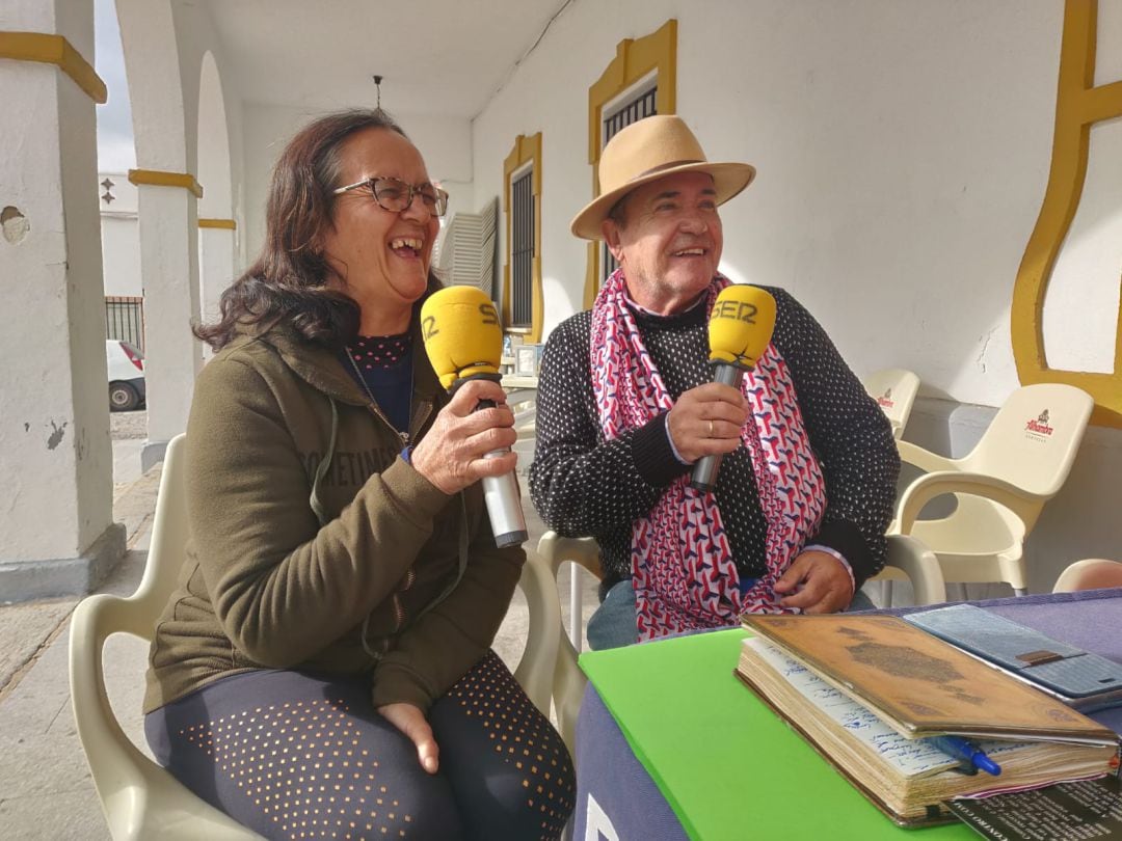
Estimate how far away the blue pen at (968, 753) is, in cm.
62.5
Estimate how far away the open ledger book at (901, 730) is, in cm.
66.6
